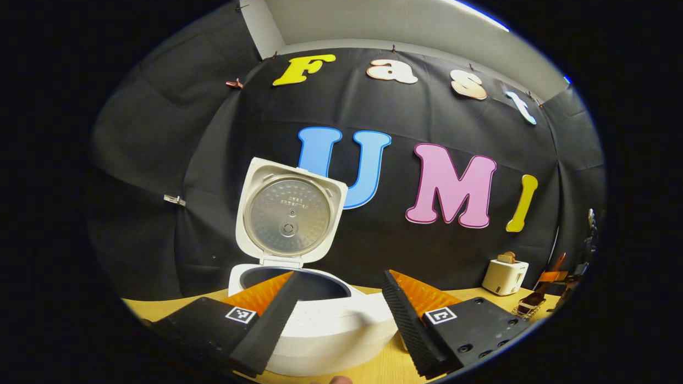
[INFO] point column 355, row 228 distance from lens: 59.0 cm.
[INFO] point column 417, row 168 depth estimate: 56.3 cm.
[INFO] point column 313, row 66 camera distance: 71.2 cm.
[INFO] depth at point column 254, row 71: 76.2 cm.
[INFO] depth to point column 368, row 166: 58.7 cm.
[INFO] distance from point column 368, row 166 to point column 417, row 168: 17.4 cm.
